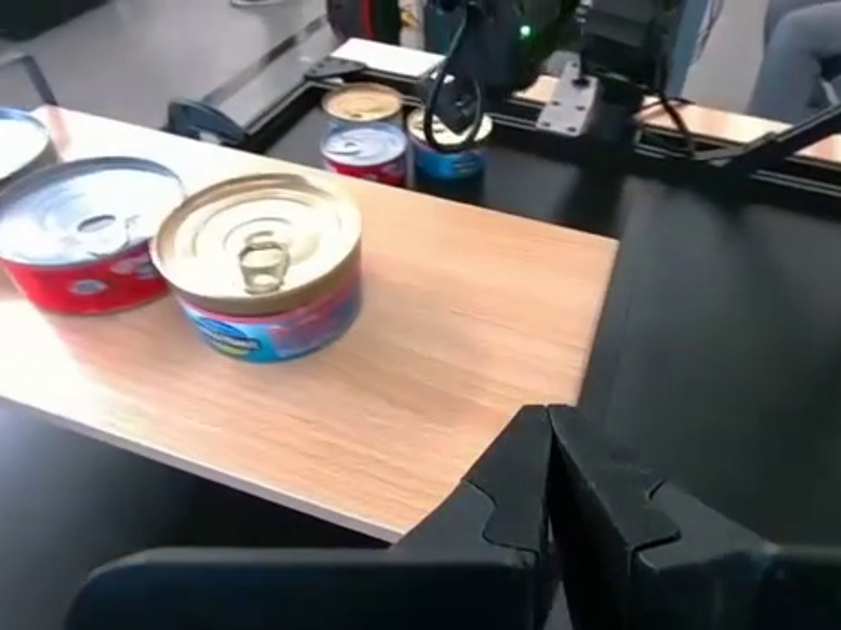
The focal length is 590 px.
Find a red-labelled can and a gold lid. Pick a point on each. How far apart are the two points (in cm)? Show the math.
Red-labelled can: at (367, 147), depth: about 60.3 cm
Gold lid: at (258, 236), depth: about 26.0 cm
Offset across the image: about 14.9 cm
Depth offset = 60.3 - 26.0 = 34.3 cm
Total distance = sqrt(offset across the image^2 + depth offset^2) = sqrt(14.9^2 + 34.3^2) = 37.4 cm
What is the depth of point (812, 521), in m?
0.385
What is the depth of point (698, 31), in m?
1.617
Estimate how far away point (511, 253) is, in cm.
31.9
